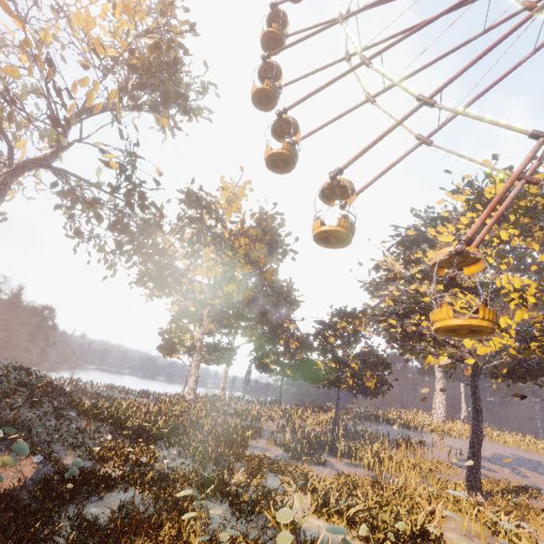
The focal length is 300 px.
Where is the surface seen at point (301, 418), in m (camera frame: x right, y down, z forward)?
(3.37, 17.18, 34.72)

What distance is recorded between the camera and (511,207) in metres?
17.9

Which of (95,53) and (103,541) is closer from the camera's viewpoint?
(103,541)

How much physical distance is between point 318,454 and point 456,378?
53207 millimetres

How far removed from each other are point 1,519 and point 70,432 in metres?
7.36

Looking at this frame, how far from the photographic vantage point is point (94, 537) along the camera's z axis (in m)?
7.92

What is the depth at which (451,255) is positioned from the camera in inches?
391

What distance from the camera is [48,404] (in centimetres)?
1489

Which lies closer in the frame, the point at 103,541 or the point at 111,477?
the point at 103,541

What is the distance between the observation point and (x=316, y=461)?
19.6 metres

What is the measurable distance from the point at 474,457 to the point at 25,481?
21.9m

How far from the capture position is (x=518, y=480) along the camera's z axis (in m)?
21.5

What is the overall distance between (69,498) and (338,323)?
73.1 ft

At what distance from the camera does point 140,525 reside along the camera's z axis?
28.6ft

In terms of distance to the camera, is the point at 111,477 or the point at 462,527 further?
the point at 462,527

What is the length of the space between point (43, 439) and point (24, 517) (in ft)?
19.1

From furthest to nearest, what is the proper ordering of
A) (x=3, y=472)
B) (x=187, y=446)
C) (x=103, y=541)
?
(x=187, y=446) → (x=3, y=472) → (x=103, y=541)

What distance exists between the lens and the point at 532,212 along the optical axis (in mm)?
18446

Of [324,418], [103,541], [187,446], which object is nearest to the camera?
[103,541]

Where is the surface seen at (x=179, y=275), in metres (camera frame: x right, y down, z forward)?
(-10.53, 0.49, 33.78)

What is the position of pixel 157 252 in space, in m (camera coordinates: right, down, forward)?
(-13.68, -2.28, 35.65)

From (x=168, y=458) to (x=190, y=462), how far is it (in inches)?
46.7

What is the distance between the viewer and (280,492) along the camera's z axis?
12905mm
